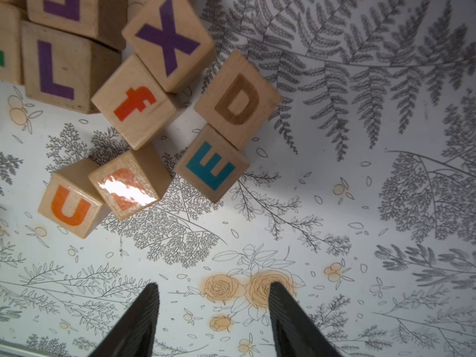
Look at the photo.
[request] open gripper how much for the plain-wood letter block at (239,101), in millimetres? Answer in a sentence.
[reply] A gripper closing on the plain-wood letter block at (239,101) needs an opening of about 29 mm.
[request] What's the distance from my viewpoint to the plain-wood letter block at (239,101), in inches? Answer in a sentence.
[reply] The depth of the plain-wood letter block at (239,101) is 3.6 in.
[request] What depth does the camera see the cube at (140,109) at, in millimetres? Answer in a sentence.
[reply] The cube at (140,109) lies at roughly 93 mm from the camera.
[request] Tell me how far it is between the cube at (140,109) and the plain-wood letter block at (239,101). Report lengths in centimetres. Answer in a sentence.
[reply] Measured point to point, the cube at (140,109) and the plain-wood letter block at (239,101) are 4.6 cm apart.
